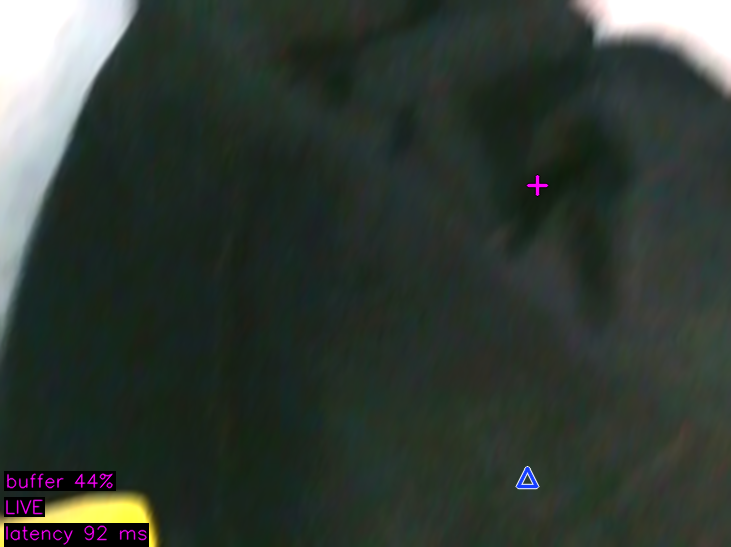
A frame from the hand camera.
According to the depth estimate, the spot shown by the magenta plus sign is 244 millimetres from the camera.
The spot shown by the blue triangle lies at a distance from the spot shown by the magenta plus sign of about 80 millimetres.
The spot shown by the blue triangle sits 191 millimetres from the camera.
